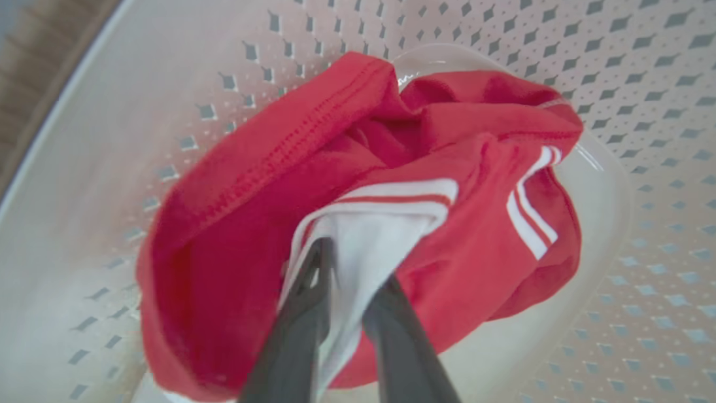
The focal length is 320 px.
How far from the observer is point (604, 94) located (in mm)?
131

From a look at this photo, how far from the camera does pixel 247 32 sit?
11.2 cm

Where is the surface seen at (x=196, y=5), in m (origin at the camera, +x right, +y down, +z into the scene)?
(-0.047, -0.057, 0.090)

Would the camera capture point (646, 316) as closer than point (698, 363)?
No

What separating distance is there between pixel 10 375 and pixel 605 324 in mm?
247

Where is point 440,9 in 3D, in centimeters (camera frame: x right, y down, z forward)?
(3.7, -8.5, 14.1)

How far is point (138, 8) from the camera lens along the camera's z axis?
0.077m

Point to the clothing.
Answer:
[227,257]

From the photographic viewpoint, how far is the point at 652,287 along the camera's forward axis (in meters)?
0.137

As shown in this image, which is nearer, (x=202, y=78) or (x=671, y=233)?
(x=202, y=78)

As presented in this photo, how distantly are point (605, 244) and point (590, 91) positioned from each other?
0.270 feet

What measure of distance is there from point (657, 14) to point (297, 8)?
12.0 cm

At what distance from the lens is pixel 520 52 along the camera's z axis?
5.59 inches

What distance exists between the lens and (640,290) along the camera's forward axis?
0.141 meters

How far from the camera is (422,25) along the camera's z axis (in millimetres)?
154

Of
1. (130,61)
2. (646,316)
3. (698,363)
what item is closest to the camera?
(130,61)

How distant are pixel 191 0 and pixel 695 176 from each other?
19.1cm

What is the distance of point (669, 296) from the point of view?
129 millimetres
